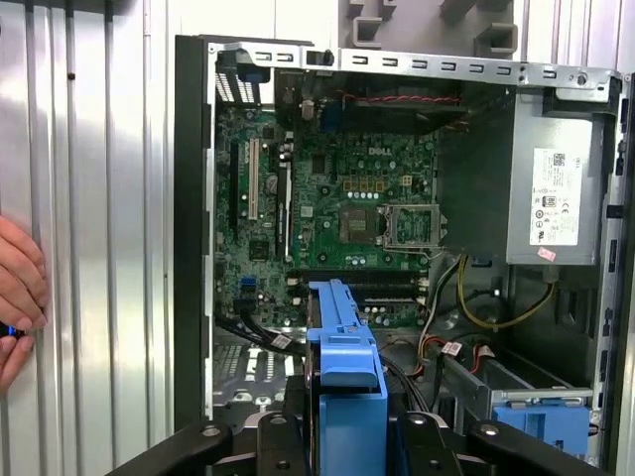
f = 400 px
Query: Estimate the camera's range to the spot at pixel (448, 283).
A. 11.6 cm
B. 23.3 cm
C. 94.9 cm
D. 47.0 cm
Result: D. 47.0 cm
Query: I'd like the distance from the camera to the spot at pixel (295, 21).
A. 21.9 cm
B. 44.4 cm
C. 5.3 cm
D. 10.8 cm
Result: B. 44.4 cm
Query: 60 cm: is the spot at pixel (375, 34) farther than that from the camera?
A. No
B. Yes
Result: A. No
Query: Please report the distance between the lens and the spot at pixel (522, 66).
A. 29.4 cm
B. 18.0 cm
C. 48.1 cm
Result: A. 29.4 cm
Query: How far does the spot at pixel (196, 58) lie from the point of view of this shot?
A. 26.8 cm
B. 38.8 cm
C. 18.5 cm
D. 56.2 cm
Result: A. 26.8 cm
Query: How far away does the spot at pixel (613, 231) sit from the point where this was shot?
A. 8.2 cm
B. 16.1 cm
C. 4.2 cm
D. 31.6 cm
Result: D. 31.6 cm
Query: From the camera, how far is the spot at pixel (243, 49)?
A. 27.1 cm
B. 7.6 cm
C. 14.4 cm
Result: A. 27.1 cm
